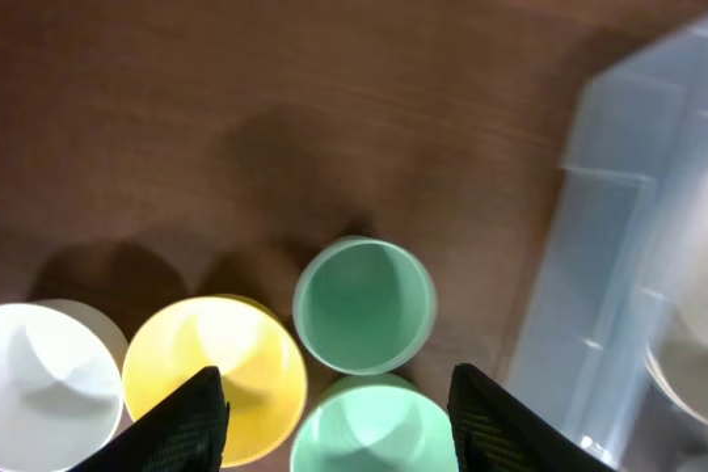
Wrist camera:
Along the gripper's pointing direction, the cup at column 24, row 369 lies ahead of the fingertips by 0.167 m.
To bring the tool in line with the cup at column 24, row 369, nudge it left.
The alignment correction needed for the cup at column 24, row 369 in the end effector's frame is 0.237 m left and 0.155 m down.
